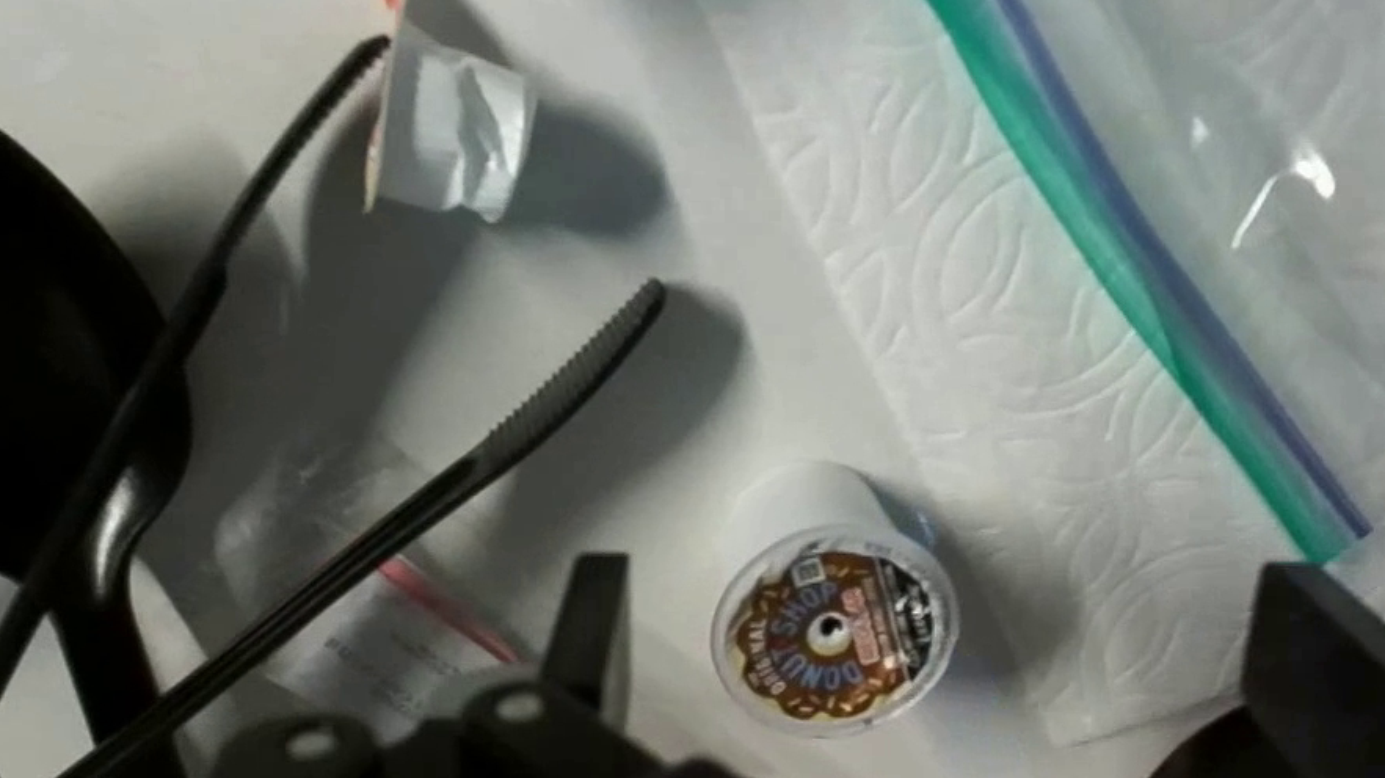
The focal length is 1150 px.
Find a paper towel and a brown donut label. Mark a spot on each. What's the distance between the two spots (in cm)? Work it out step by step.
Paper towel: at (1098, 510), depth ≈ 27.0 cm
Brown donut label: at (833, 625), depth ≈ 23.2 cm
Difference across the image ≈ 6.9 cm
Depth difference = 27.0 − 23.2 = 3.8 cm
Straight-line distance = √(difference across the image² + depth difference²) = √(6.9² + 3.8²) = 7.9 cm
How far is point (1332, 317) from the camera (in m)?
0.25
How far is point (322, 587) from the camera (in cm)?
23.8
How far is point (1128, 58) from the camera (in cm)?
22.5
